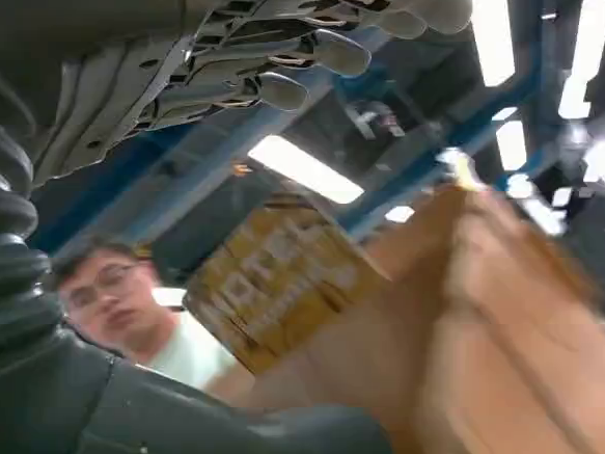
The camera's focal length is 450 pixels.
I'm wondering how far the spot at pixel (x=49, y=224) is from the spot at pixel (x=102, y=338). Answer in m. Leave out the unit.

2.413

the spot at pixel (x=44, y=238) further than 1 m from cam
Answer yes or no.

yes

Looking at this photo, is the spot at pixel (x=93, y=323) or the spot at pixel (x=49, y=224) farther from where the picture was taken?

spot at pixel (x=49, y=224)

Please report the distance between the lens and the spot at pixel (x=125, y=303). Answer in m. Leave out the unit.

0.948

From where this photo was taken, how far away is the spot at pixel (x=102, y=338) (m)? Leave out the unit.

0.938

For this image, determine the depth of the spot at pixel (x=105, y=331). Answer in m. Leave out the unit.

0.938

